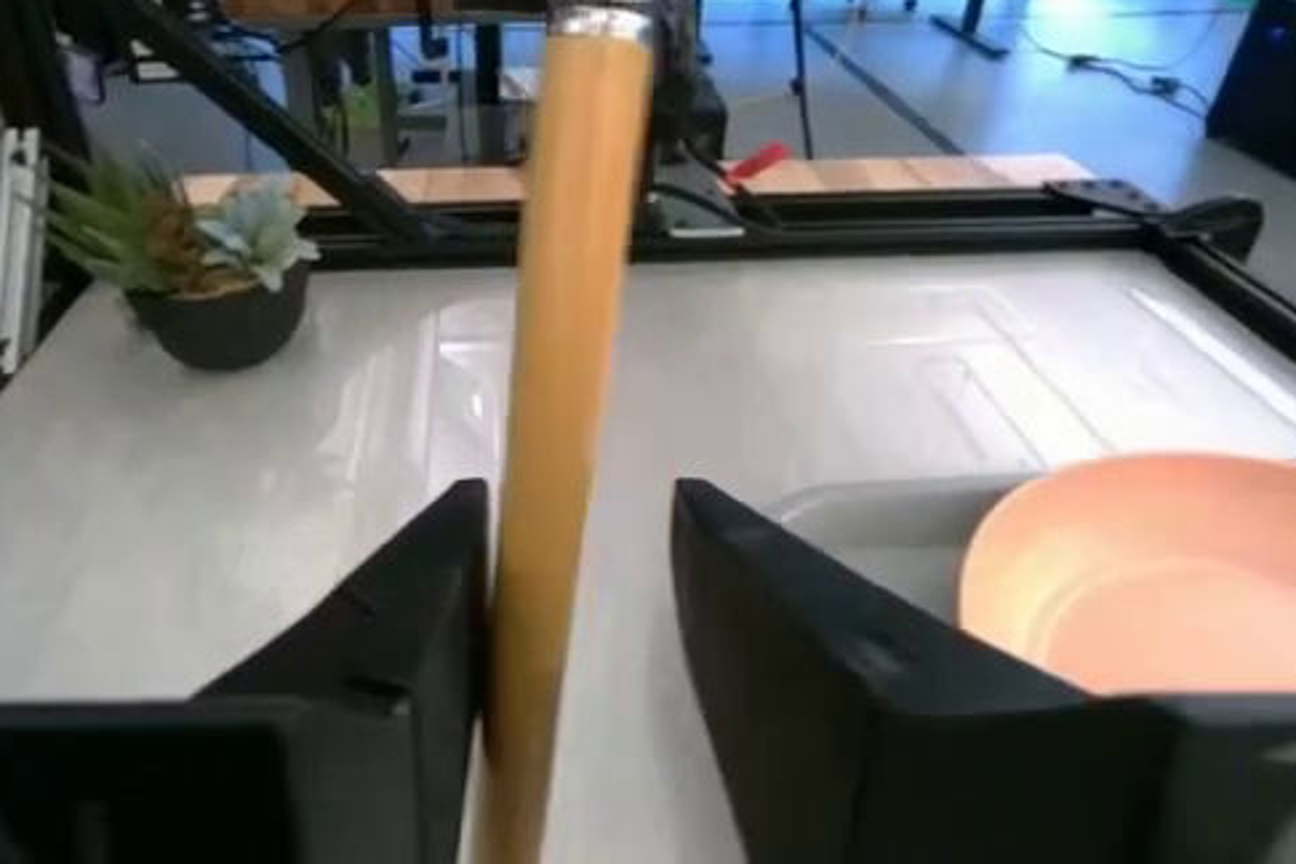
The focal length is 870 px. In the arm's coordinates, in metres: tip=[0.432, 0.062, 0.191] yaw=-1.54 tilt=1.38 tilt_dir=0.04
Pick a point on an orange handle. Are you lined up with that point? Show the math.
Orange handle: at (566, 361)
Going straight down, the gripper lands at: (605, 526)
Error right in the image ≈ -0.005 m
Error up in the image ≈ -0.014 m (as if seen from straight overhead; perspective puts the point's pixel above the landing spot)
Image right, in the arm's axes = (cos(yaw), sin(yaw)) = (cos(-1.54), sin(-1.54)) = (0.031, -1.000)
Image up, in the arm's axes = (-sin(yaw), cos(yaw)) = (1.000, 0.031)
Move = error right × image right + error up × image up = -0.005 × (0.031, -1.000) + (-0.014) × (1.000, 0.031) = (-0.014, 0.005) m
New position = tip + move = (0.432, 0.062) + (-0.014, 0.005) = (0.418, 0.067) m
Distance to move = √((-0.014)² + 0.005²) = 0.015 m
Lined up (within 0.02 m)? 0.015 < 0.02, so yes
